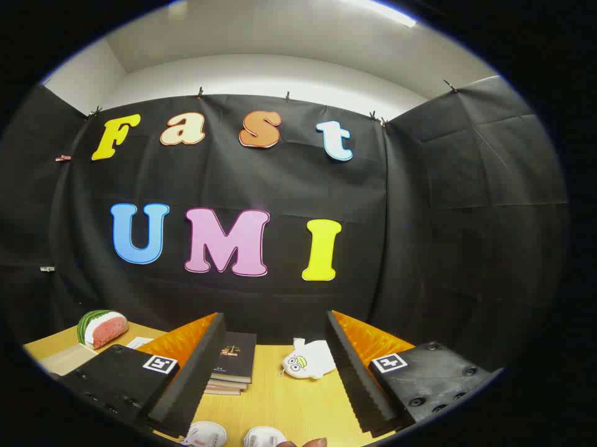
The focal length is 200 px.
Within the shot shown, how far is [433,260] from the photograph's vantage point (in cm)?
75.2

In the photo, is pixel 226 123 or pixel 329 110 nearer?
pixel 226 123

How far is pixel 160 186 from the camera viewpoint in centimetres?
74.2

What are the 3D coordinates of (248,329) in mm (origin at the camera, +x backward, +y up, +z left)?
(-760, -532, 209)

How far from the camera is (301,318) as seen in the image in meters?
0.822

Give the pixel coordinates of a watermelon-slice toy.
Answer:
[101,327]

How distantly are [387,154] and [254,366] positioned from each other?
1.300 metres

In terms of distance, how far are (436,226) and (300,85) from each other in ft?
3.876

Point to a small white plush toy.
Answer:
(308, 359)

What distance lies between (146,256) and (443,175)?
4.616 feet

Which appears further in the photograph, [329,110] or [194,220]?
[329,110]

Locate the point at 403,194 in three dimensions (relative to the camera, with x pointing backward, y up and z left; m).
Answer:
(-0.942, 0.176, -0.540)

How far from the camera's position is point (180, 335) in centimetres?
9.4

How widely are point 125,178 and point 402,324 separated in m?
1.566

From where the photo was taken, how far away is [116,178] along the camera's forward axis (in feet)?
2.242

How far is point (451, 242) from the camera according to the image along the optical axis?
2.272ft

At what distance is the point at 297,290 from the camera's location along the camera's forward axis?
0.832 meters

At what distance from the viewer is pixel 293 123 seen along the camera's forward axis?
2.966 ft

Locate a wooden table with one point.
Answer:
[285,403]

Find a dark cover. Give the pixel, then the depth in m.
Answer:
[236,363], 0.378 m

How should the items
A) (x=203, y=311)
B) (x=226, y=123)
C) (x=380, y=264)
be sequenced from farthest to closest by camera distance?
(x=380, y=264), (x=226, y=123), (x=203, y=311)
